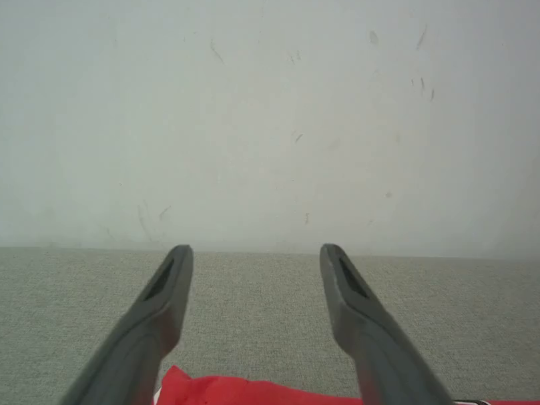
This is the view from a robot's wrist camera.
Do you think the surface at x=430, y=223 or the surface at x=280, y=47 is closer to the camera? Answer: The surface at x=280, y=47.
Estimate the camera's range to the surface at x=294, y=37. Answer: 42.6cm.
Which object has the greater depth, the surface at x=120, y=307 or the surface at x=247, y=13? Answer: The surface at x=247, y=13.
what is distance between the surface at x=294, y=37 and the surface at x=392, y=260 Answer: 31.3cm.
Checking: how far is the surface at x=392, y=260 from my camera right now? Answer: 42.2cm.
The surface at x=406, y=109 — depth? Answer: 47.2cm.
